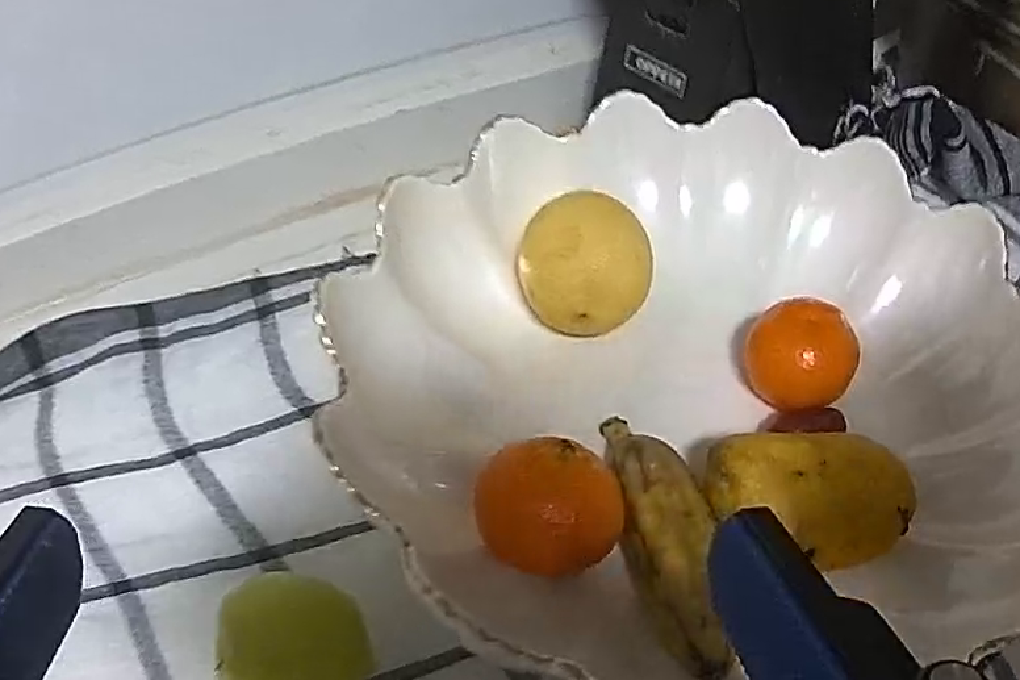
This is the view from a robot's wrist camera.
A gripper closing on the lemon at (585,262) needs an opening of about 5.5 cm.
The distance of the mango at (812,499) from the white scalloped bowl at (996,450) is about 9.6 cm.
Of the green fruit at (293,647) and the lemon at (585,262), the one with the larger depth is the lemon.
